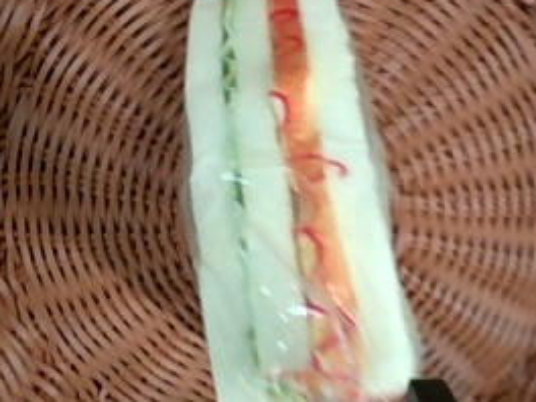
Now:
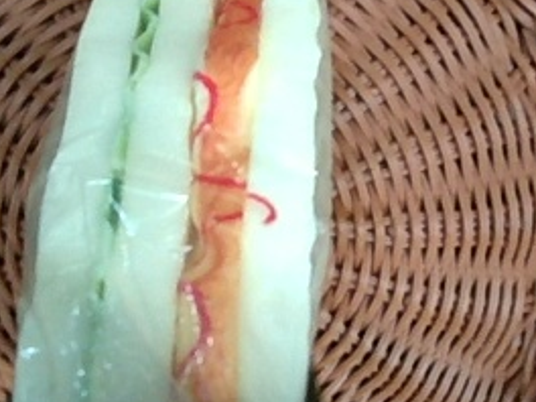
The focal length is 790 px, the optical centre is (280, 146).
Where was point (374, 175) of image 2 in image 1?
[441, 162]
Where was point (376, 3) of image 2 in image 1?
[441, 30]
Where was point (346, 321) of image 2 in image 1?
[420, 275]
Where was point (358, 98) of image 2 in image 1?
[428, 103]
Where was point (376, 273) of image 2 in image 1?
[444, 237]
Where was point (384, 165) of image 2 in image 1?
[449, 154]
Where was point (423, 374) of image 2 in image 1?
[480, 318]
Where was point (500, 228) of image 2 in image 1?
out of view
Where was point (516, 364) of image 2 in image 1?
out of view
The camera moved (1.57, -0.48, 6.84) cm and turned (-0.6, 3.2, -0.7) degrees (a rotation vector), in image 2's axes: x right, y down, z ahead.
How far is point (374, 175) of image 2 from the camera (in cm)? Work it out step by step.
Match in image 1: (441, 162)
Lens distortion: small
Without the rotation = (441, 162) rotated by (0.6, -3.2, 0.7) degrees = (395, 155)
Shift in x = 395 - 374 = 21 px
Pixels from centre = 395 - 280 = 115 px
Depth = (focal length * move right - pixels from centre * move ahead) / shift = (790 * 1.57 - 115 * 6.84) / 21 = (1240.3 - 786.6) / 21 = 453.7 / 21 = 21.6 cm
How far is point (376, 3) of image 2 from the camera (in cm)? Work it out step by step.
Match in image 1: (441, 30)
Lens distortion: small
Without the rotation = (441, 30) rotated by (0.6, -3.2, 0.7) degrees = (397, 24)
Shift in x = 397 - 376 = 21 px
Pixels from centre = 397 - 280 = 117 px
Depth = (focal length * move right - pixels from centre * move ahead) / shift = (790 * 1.57 - 117 * 6.84) / 21 = (1240.3 - 800.28) / 21 = 440.02 / 21 = 21.0 cm
